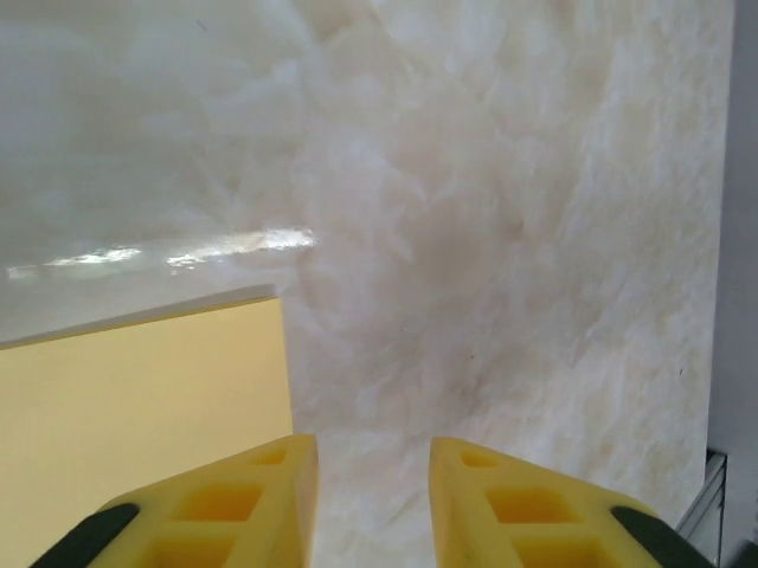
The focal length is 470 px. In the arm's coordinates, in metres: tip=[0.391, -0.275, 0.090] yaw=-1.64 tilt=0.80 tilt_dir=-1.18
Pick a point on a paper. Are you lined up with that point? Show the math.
Paper: pixel (143, 392)
Going straight down, the gripper lands at: (213, 371)
Gap right in the picture ≈ -0.021 m
Gap up in the picture ≈ -0.002 m
Picture right, in the arm's axes = (cos(yaw), sin(yaw)) = (cos(-1.64), sin(-1.64)) = (-0.069, -0.998)
Picture up, in the arm's axes = (-sin(yaw), cos(yaw)) = (0.998, -0.069)
Move = gap right * picture right + gap up * picture up = -0.021 * (-0.069, -0.998) + (-0.002) * (0.998, -0.069) = (-0.001, 0.021) m
Target = tip + move = (0.391, -0.275) + (-0.001, 0.021) = (0.390, -0.254) m
Distance to move = sqrt((-0.001)^2 + 0.021^2) = 0.021 m
Lined up (within 0.02 m)? 0.021 >= 0.02, so no
